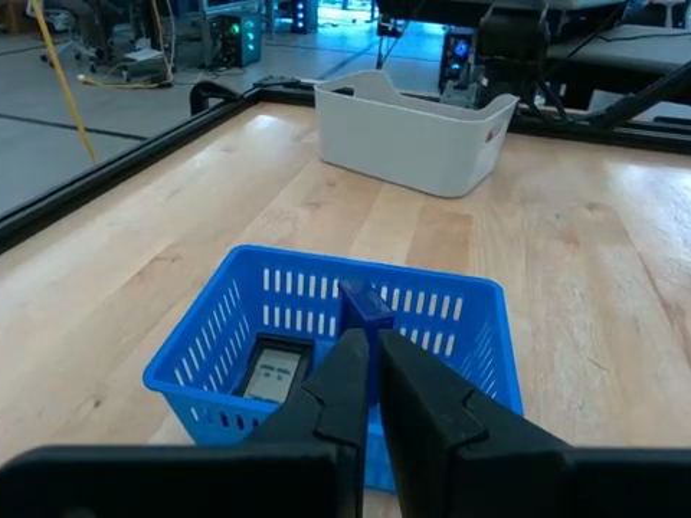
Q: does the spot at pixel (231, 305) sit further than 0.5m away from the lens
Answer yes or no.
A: no
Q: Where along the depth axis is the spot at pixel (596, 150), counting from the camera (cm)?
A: around 63.7cm
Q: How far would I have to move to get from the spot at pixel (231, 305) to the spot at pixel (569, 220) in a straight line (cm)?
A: around 34.7cm
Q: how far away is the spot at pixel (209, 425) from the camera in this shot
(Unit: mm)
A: around 195mm
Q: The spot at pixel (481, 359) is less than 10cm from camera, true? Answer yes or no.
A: no
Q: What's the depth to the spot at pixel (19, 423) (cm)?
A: around 23.2cm
